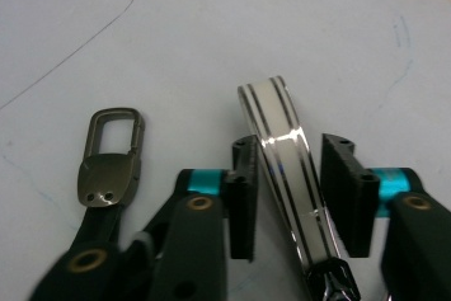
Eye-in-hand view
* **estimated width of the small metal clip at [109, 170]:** 0.022 m
